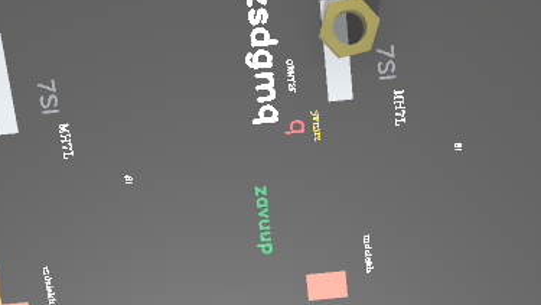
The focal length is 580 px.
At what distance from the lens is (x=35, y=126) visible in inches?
14.91

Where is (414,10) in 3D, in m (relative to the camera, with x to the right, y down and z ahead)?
(0.090, -0.088, 0.363)

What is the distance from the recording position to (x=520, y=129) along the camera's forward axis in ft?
1.212

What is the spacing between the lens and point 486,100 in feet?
1.207

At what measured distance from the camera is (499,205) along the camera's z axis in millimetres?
376

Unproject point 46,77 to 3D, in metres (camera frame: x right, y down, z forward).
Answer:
(-0.141, -0.047, 0.375)

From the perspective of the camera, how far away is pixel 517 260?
38.0 cm

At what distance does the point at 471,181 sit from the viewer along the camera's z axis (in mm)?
374

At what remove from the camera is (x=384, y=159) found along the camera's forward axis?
37.4cm

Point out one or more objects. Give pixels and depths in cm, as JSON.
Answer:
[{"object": "nut", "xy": [361, 13], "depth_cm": 34.8}]

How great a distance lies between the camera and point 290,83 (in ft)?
1.216
